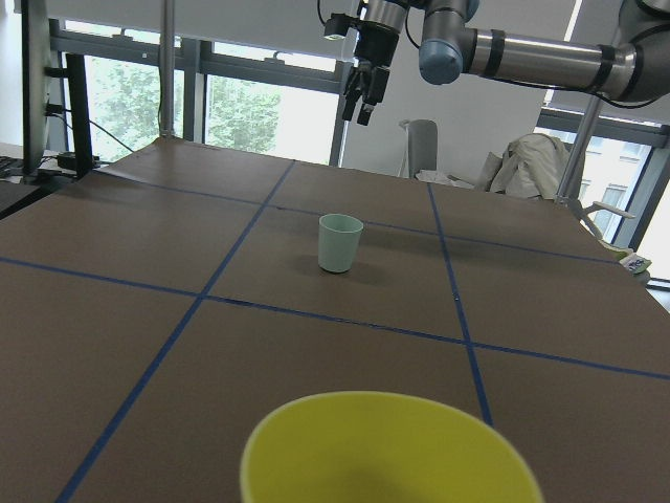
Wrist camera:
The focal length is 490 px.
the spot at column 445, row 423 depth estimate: 8.7 in
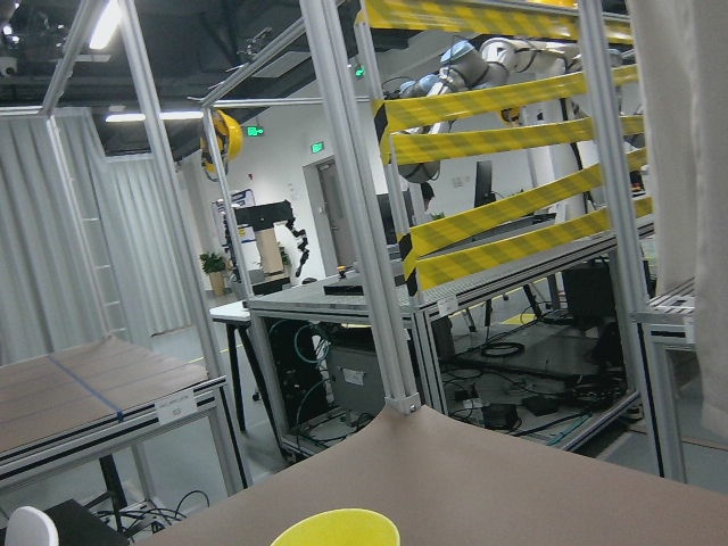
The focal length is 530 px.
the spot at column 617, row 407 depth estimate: 87.0 in
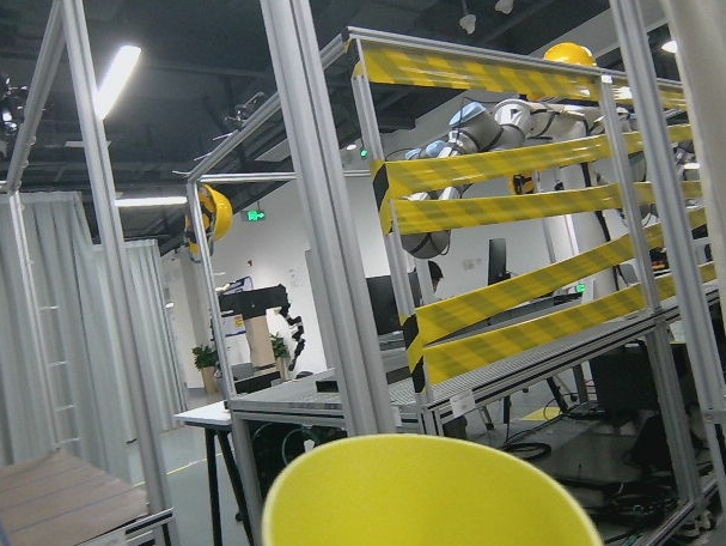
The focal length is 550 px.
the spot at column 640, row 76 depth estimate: 32.8 in
